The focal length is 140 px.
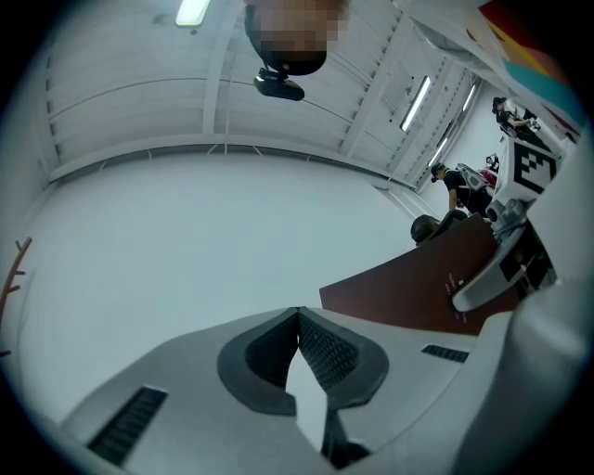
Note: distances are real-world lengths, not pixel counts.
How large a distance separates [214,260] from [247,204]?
393mm

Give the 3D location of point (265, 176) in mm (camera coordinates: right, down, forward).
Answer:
(-255, -498, 1065)

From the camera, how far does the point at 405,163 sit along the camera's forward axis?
3.004 meters

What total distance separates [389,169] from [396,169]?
0.213m

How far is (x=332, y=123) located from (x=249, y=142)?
1.230 metres

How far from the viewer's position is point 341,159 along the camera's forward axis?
76.25 inches

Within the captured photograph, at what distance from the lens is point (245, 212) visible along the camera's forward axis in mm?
704

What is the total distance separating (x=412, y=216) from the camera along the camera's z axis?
8.334 feet

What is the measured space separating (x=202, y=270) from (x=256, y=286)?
201 millimetres

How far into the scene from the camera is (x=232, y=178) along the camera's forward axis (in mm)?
909

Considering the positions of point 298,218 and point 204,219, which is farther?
point 298,218

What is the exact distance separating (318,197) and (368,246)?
53.2 centimetres

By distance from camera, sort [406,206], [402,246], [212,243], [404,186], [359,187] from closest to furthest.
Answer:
[212,243], [402,246], [359,187], [406,206], [404,186]

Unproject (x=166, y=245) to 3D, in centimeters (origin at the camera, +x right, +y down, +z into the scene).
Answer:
(-51.9, 2.9, 43.7)

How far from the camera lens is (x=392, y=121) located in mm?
1870

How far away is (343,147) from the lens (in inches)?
76.89

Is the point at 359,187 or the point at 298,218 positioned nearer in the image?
the point at 298,218

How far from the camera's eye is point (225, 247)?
0.530 metres

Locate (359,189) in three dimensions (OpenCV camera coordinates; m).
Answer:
(0.776, -0.605, 1.612)

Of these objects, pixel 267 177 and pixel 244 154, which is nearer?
pixel 267 177

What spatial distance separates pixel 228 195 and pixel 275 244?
1.454ft

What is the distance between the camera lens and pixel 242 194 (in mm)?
811

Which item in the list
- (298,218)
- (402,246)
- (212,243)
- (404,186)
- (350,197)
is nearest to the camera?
(212,243)
